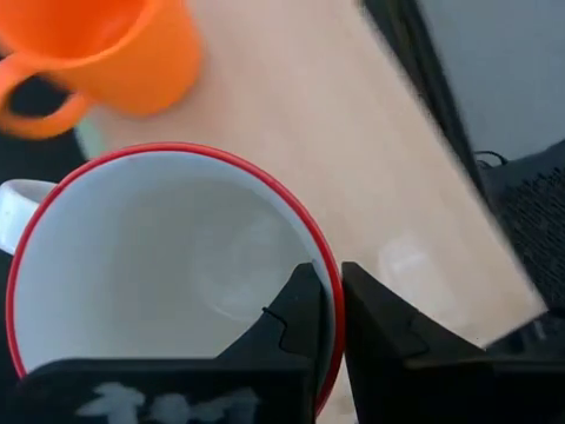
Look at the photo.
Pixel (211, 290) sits 0.14 m from the camera.
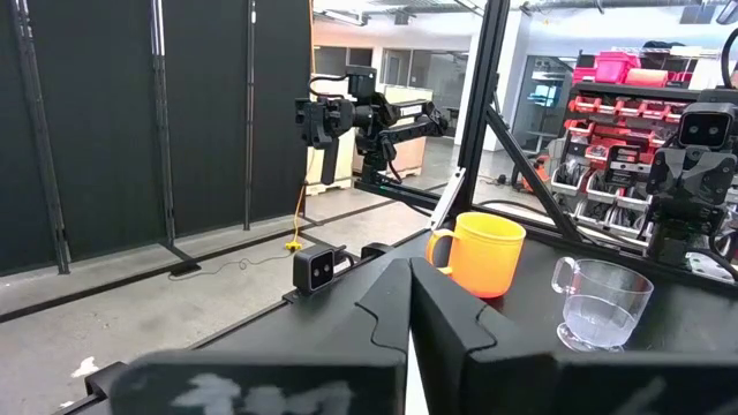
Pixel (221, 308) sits 1.75 m from the camera.
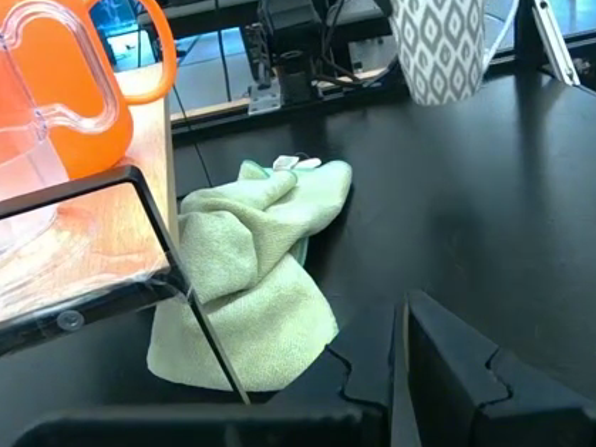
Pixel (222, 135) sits 0.71 m from the camera.
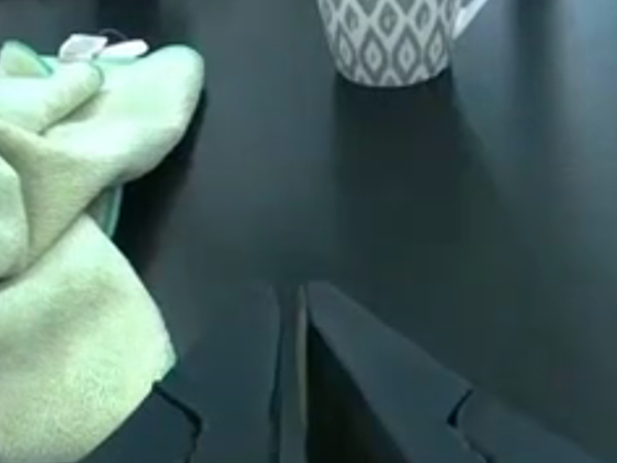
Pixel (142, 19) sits 0.57 m from the camera.
